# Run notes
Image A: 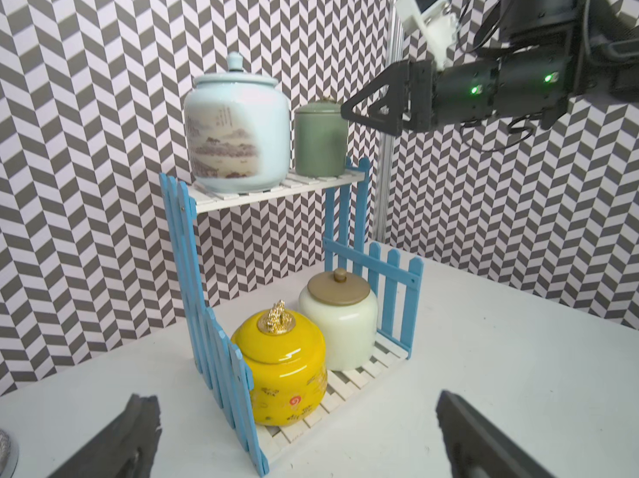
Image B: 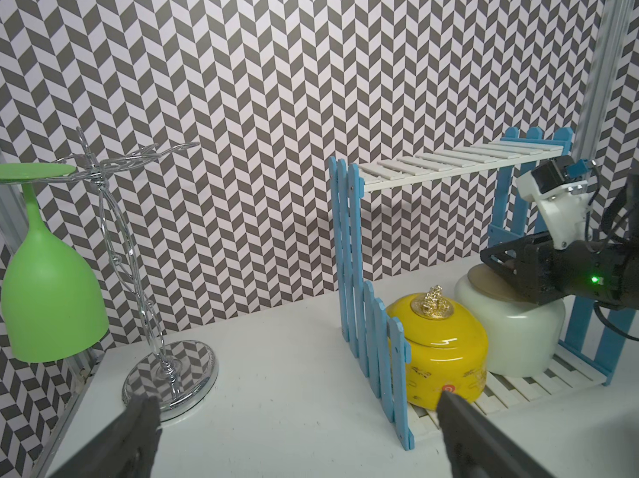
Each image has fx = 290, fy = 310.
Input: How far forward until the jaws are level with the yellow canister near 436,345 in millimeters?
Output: about 187 mm
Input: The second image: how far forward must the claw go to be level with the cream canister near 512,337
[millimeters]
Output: about 215 mm
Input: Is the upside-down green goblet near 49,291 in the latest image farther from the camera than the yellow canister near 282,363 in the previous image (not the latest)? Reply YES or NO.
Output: NO
